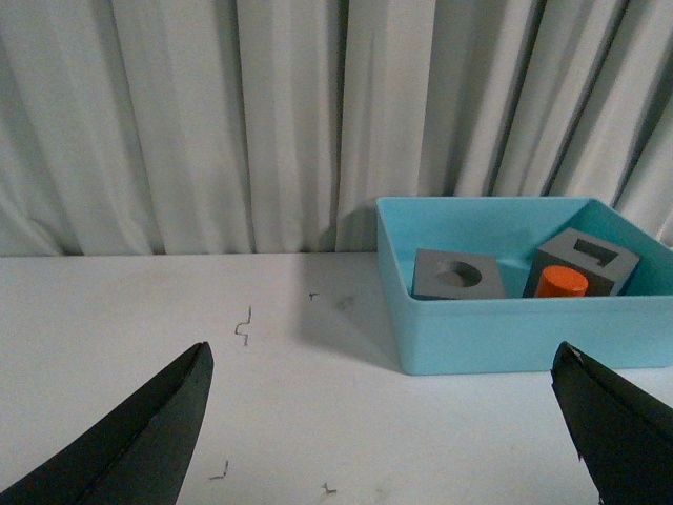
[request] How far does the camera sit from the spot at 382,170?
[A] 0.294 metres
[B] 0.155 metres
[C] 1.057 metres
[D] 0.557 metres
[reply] D
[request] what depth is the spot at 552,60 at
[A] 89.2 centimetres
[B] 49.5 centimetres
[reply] B
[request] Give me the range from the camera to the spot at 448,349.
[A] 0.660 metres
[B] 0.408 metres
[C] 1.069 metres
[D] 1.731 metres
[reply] B
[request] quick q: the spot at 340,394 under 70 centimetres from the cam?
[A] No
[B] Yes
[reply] B
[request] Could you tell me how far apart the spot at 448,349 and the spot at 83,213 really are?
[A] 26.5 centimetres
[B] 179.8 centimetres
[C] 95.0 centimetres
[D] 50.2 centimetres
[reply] D
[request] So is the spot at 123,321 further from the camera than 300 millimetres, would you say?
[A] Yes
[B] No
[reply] A
